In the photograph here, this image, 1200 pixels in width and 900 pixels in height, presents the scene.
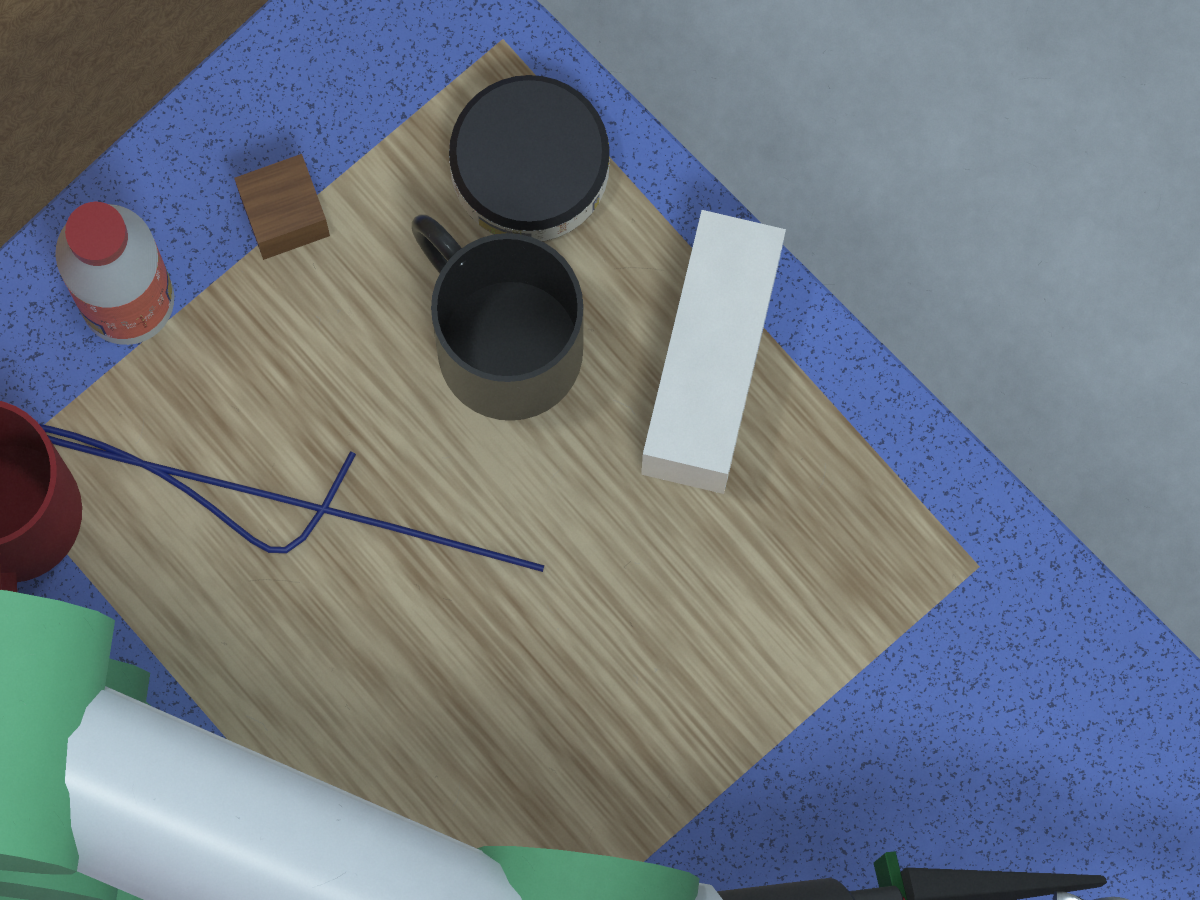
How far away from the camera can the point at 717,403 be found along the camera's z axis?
223.1 centimetres

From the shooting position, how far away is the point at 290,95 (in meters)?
2.32

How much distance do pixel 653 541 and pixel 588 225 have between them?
0.17 metres

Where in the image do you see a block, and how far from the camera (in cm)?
(712, 351), 223.6 cm

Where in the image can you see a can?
[529,157]

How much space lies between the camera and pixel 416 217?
2235 millimetres

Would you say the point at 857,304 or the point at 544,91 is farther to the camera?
the point at 857,304

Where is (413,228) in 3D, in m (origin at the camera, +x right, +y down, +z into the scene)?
(-0.097, -0.115, 2.241)

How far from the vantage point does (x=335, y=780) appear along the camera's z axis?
7.391 feet

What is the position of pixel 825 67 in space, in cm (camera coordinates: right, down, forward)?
(15.6, -26.5, 298.7)

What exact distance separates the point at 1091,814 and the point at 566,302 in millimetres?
384

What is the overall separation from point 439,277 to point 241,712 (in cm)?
25.6

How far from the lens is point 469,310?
2296mm

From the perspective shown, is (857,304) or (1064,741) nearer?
(1064,741)

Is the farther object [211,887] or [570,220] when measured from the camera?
[570,220]

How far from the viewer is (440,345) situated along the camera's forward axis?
2.20 meters

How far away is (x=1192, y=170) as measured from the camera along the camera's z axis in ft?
9.76

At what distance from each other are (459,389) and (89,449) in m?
0.20

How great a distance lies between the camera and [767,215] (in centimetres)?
296.7
